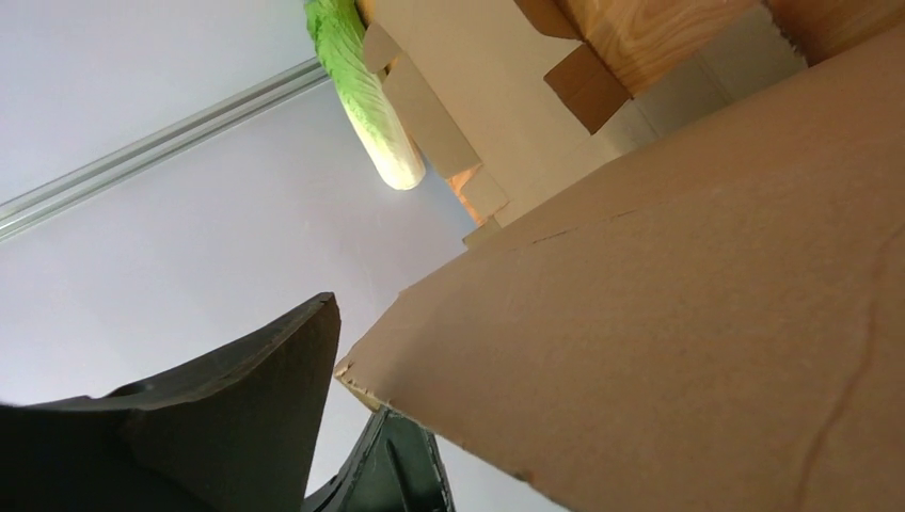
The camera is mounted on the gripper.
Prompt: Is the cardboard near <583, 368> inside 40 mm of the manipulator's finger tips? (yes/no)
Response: No

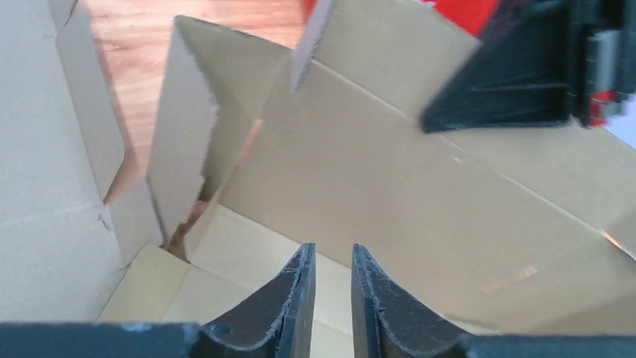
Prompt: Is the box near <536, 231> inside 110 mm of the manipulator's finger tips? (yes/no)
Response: No

